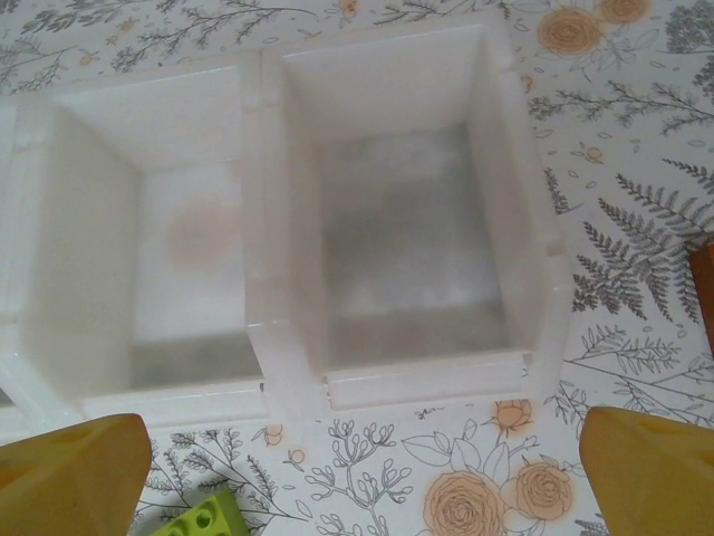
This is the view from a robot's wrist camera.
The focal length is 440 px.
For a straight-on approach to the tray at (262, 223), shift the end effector 4 cm to the left and 1 cm up.
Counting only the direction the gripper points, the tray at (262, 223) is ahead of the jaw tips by 11 cm.
